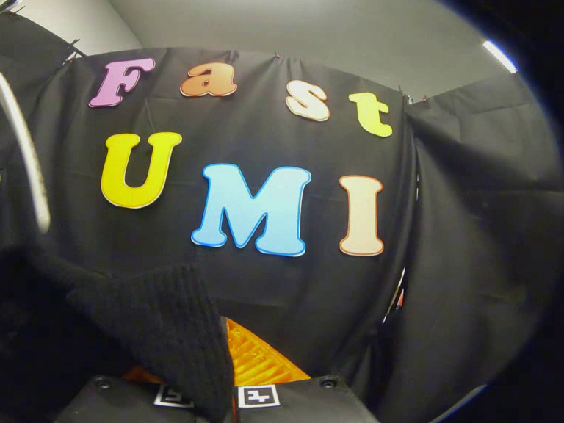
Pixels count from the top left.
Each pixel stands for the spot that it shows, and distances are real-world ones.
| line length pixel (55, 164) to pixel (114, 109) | 0.351 m |
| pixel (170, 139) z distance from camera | 0.697 m |
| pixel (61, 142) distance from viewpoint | 0.590 m |
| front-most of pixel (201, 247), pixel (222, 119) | pixel (201, 247) |
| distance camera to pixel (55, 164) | 0.570 m |
